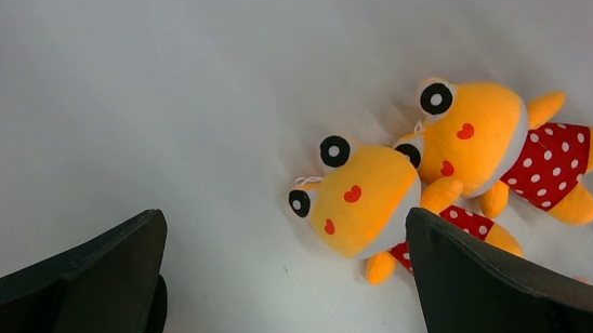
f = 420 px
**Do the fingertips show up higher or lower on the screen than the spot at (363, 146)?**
lower

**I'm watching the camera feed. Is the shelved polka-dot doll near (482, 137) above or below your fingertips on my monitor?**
above

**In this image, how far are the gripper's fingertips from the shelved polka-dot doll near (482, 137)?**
28.6 centimeters

